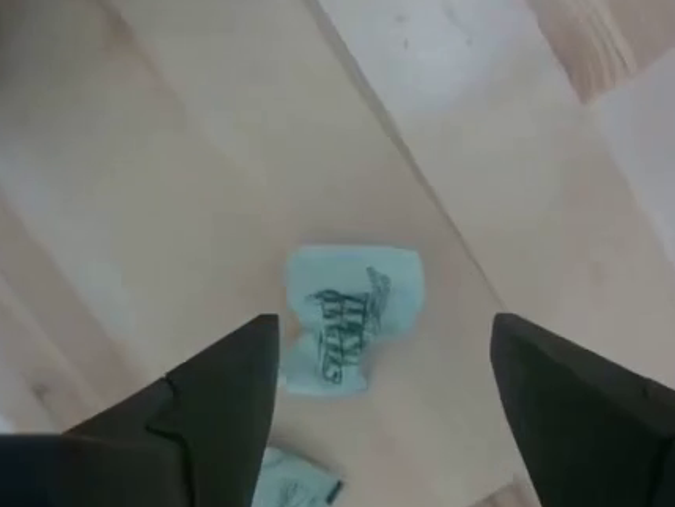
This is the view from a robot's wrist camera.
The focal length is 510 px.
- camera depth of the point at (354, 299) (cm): 12.3
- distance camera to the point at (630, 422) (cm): 6.4
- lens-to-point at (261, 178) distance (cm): 12.9
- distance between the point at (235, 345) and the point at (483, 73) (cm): 8.9
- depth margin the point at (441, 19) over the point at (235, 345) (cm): 3.5
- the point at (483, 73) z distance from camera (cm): 12.5
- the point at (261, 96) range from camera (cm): 12.6
